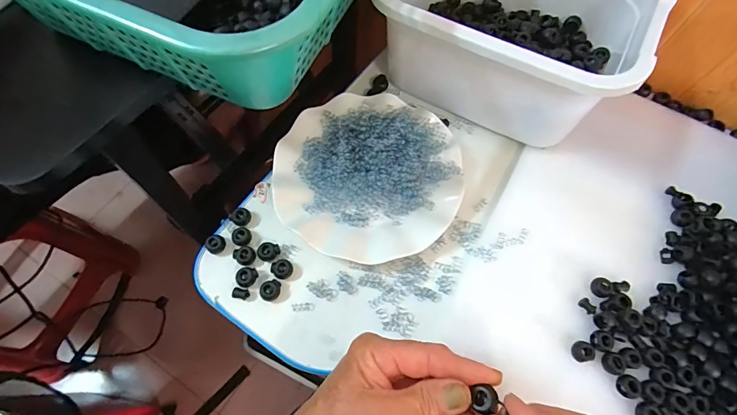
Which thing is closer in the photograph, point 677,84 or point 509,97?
point 509,97

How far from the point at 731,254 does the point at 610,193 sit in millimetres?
111

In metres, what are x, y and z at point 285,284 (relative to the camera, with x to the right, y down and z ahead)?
(-0.075, 0.070, 0.356)

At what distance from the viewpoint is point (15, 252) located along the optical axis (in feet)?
3.350

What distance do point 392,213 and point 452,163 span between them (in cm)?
7.9

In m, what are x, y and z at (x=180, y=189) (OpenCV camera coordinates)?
(-0.242, -0.024, 0.504)

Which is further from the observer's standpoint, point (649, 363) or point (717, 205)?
point (717, 205)

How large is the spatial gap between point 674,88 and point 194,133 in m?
0.578

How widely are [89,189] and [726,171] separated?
135.1 centimetres

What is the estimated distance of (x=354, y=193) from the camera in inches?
15.24

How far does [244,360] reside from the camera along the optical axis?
36.73 inches

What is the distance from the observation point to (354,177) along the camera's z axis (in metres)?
0.386

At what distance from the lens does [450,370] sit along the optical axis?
25.0 centimetres

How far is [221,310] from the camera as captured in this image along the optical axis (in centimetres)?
35.1

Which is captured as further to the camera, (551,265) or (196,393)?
(196,393)

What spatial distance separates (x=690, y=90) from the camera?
1.481 ft

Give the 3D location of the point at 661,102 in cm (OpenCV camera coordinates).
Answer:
(34.6, -12.4, 46.2)

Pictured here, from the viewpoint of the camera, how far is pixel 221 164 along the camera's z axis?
543 millimetres

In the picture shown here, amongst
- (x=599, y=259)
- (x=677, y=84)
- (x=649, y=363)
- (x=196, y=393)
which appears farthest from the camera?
(x=196, y=393)

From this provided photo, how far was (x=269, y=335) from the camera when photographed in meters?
0.339

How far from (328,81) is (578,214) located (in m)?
0.418

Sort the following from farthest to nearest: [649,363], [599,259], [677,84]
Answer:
[677,84] > [599,259] > [649,363]

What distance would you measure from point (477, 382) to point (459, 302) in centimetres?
11.3
